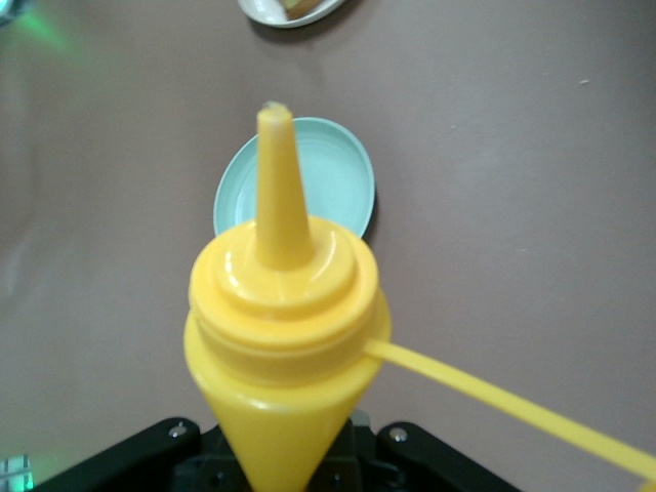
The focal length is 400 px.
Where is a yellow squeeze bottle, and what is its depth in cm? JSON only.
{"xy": [288, 302], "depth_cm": 9.7}
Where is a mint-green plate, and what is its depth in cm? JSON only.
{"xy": [335, 164], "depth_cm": 45.0}
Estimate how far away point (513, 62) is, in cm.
40.8
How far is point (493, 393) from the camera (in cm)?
33.7
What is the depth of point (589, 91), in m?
0.37
